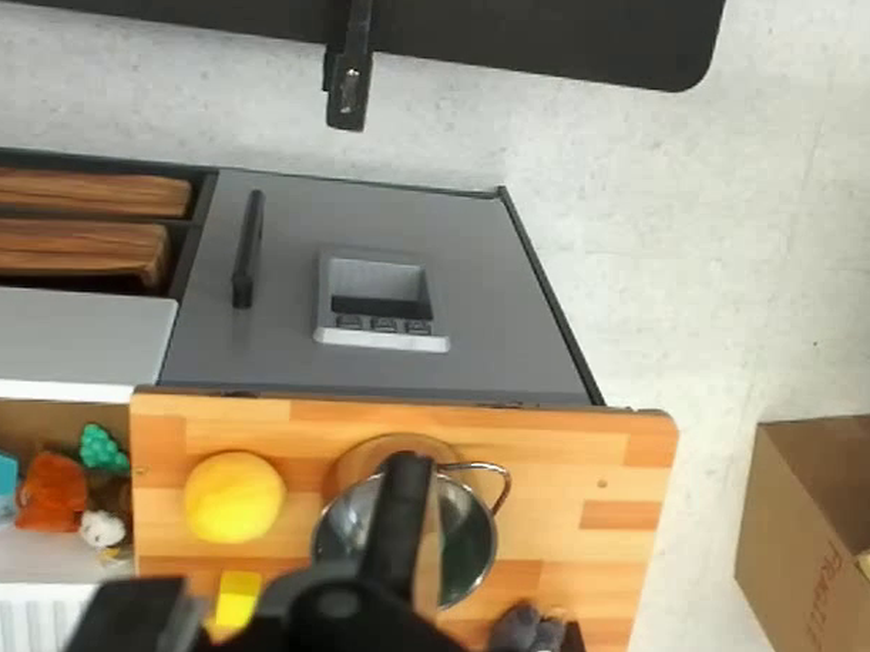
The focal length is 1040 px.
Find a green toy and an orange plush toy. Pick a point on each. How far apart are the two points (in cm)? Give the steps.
Green toy: pixel (103, 457), depth ≈ 79.3 cm
Orange plush toy: pixel (53, 493), depth ≈ 77.5 cm
Offset across the image ≈ 3.8 cm
Depth offset = 79.3 − 77.5 = 1.8 cm
Total distance = √(offset across the image² + depth offset²) = √(3.8² + 1.8²) = 4.2 cm
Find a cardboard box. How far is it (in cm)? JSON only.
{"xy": [856, 489], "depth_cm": 136.8}
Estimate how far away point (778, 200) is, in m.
1.341
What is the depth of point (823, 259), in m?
1.394
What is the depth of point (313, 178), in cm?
117.6
